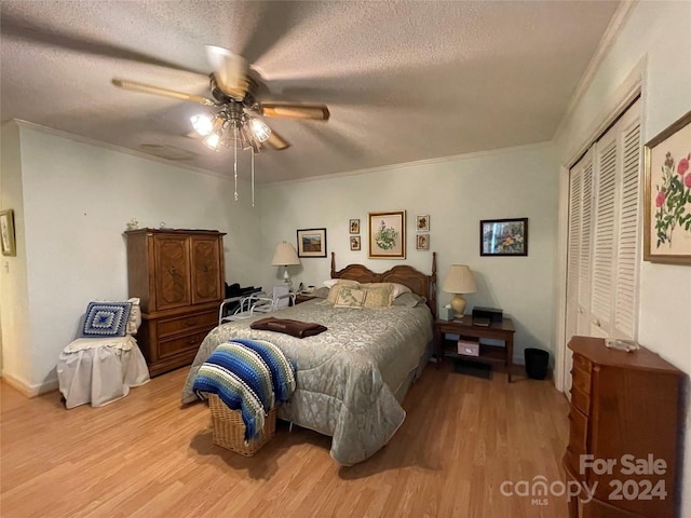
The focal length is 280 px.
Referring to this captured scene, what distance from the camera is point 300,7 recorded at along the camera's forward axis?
1361mm

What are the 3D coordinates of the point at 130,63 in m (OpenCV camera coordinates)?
(-1.36, -1.24, 1.79)

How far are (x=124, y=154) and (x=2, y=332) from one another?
7.65 ft

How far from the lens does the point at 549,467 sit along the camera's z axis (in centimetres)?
178

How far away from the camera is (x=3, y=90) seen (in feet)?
6.77

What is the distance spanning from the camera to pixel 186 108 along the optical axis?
235 cm

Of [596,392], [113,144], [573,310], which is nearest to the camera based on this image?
[596,392]

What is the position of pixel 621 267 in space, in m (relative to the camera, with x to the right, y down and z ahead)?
(1.48, 0.04, 1.52)

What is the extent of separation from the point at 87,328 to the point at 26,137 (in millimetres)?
1867

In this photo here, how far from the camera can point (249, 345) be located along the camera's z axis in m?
2.00

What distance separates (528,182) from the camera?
324 cm

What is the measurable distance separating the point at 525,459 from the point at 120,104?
3.96 meters

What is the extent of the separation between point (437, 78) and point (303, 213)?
310 centimetres

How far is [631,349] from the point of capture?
1.14m

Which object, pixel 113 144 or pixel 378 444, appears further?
pixel 113 144

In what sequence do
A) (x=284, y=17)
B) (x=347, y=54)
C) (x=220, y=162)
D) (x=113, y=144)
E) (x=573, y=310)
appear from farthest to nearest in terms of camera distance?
(x=220, y=162)
(x=113, y=144)
(x=573, y=310)
(x=347, y=54)
(x=284, y=17)

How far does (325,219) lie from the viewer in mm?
4508

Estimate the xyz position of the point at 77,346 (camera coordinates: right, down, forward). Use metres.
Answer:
(-2.48, 0.81, 2.62)

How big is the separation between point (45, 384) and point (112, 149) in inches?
99.5

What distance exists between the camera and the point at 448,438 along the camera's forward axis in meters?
2.07

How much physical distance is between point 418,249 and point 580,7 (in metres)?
2.71

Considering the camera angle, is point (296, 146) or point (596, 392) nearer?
point (596, 392)
